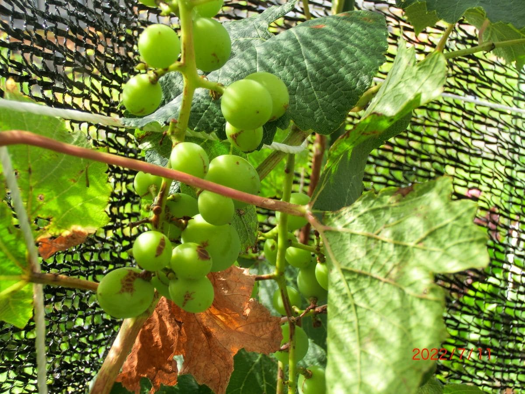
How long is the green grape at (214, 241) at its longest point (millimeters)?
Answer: Taking its longest dimension, the green grape at (214, 241) measures about 19 millimetres.
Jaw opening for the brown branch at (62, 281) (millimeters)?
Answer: From the image, the width of the brown branch at (62, 281) is estimated at 4 millimetres.
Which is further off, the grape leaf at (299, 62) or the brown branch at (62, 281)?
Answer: Of the grape leaf at (299, 62) and the brown branch at (62, 281), the one farther from the camera is the grape leaf.
